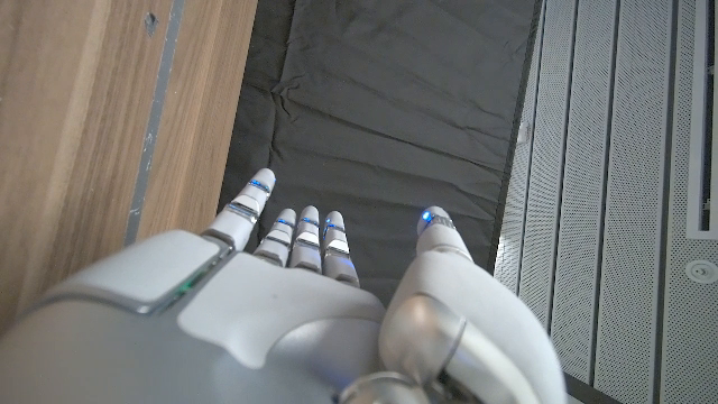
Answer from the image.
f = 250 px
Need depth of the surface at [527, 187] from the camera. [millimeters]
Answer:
about 1521 millimeters
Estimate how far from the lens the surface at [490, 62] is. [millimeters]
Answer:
about 812 millimeters
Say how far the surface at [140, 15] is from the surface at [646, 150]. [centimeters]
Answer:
about 164.0 centimeters
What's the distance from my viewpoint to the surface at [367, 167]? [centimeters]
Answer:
about 68.9 centimeters
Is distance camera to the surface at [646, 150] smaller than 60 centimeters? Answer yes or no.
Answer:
no
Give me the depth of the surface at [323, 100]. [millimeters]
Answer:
about 641 millimeters
